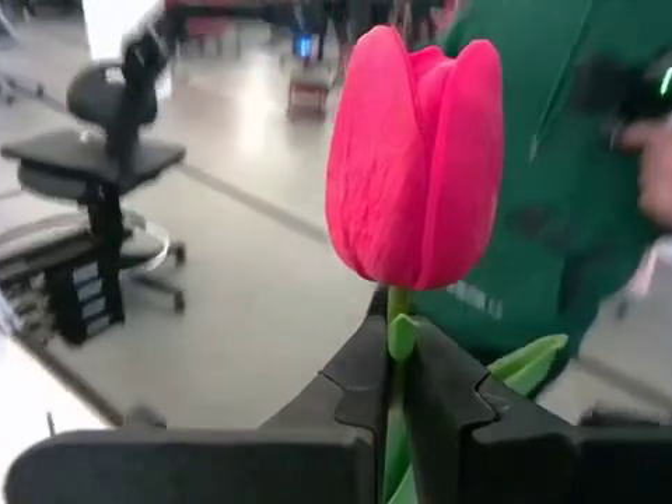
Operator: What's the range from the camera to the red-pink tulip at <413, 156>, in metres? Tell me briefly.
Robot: Relative to the camera, the red-pink tulip at <413, 156> sits at a depth of 0.079 m.
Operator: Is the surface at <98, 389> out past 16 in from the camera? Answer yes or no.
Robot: yes
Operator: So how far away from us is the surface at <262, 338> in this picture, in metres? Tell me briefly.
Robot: Looking through the camera, the surface at <262, 338> is about 2.024 m away.
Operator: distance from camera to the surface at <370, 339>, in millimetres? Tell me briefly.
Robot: Seen from the camera, the surface at <370, 339> lies at a depth of 91 mm.
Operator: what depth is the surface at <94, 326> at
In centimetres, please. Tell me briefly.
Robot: The surface at <94, 326> is at a depth of 91.7 cm.
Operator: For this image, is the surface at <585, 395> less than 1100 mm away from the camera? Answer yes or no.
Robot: no
